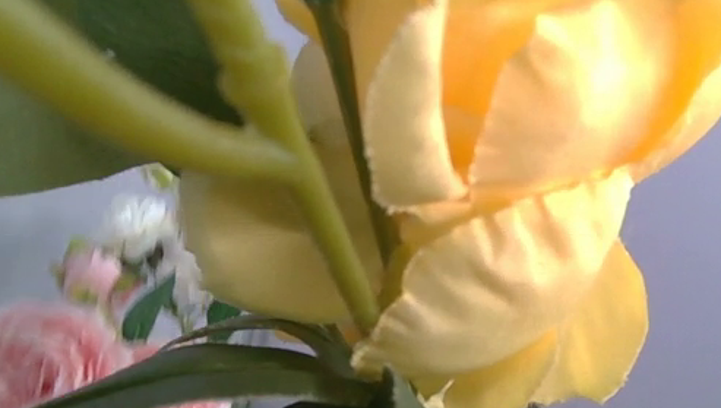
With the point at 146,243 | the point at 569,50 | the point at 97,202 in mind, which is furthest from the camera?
the point at 97,202

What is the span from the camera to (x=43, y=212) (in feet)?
2.196

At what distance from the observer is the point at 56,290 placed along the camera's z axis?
0.712 m

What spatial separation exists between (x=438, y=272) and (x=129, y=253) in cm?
48.7

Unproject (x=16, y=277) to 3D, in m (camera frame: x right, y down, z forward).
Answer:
(-0.345, 0.076, 0.670)

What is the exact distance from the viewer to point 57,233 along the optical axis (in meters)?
0.691

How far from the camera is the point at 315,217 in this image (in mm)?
89

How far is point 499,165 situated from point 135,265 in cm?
49.1

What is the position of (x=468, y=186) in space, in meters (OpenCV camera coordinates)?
(0.013, -0.002, 0.076)

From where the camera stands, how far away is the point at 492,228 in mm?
76

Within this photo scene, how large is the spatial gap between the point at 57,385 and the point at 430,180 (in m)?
0.282

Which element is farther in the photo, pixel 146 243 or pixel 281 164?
pixel 146 243

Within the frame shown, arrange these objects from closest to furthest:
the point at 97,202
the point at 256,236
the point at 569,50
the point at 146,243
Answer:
the point at 569,50 < the point at 256,236 < the point at 146,243 < the point at 97,202

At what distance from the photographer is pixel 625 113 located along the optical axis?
3.01 inches

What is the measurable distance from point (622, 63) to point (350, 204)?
40 millimetres

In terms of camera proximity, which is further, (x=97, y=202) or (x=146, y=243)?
(x=97, y=202)

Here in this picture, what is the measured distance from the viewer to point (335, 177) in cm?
8.9

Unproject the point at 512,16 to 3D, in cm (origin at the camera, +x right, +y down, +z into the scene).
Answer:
(1.8, -2.1, 7.2)

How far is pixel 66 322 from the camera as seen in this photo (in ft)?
1.058

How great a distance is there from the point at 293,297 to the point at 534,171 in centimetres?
4.2

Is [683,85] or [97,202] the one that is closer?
[683,85]

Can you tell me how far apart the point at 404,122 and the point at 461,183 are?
10 mm

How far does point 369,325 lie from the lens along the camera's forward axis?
9.1cm
